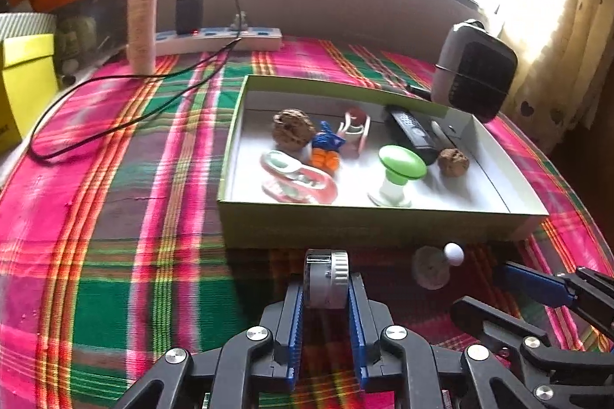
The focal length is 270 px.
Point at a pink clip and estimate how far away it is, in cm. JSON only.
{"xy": [299, 183], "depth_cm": 14.5}
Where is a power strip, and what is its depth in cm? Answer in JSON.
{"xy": [209, 39], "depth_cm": 31.3}
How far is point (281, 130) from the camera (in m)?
0.181
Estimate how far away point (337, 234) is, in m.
0.135
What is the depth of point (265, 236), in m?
0.128
